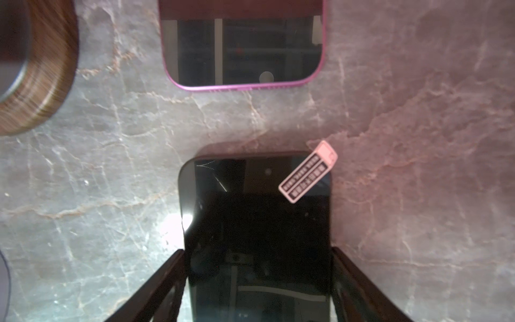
**Question:** What's the left-right and up-down distance between where the gripper is pointing and the purple-edged phone at (244, 45)? Tell me briefly.
**Answer:** Shift 0.3 cm to the left and 9.2 cm up.

**Question:** Would a 4 cm advance of the TCP along its approach vector fall short of the purple-edged phone at (244, 45)? Return a boolean.
**Answer:** false

